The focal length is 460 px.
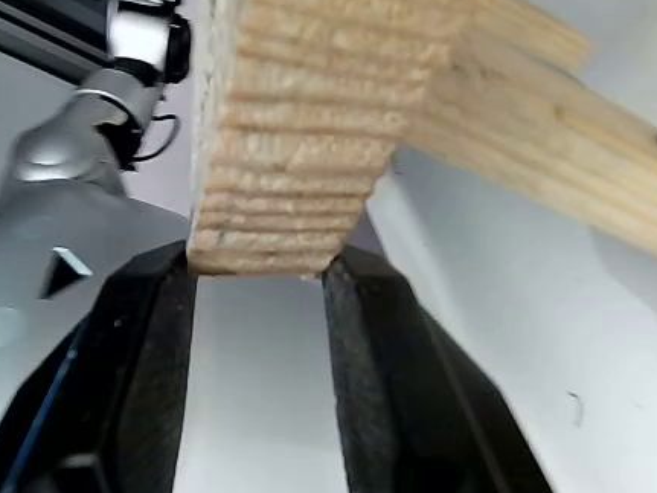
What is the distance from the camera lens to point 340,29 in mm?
60

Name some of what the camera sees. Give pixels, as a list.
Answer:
- crossbar (590, 185)

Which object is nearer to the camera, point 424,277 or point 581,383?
point 581,383

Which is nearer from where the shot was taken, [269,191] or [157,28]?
[269,191]

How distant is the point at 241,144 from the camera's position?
69 mm

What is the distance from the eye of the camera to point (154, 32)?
1.294 ft

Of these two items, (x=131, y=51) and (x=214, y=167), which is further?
(x=131, y=51)

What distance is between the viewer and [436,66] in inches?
2.64

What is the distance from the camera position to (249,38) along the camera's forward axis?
0.059 meters

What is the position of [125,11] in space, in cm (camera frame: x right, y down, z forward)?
(-17.8, -20.7, 38.4)

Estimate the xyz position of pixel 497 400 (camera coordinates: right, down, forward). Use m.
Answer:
(0.022, 0.021, 0.067)

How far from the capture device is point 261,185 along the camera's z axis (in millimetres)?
75

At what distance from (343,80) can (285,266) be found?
39 mm

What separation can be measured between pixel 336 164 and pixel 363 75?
0.59 inches

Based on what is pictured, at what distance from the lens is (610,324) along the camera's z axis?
0.286 m

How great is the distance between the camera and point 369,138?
2.89 inches

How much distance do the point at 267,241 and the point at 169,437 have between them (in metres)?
0.038
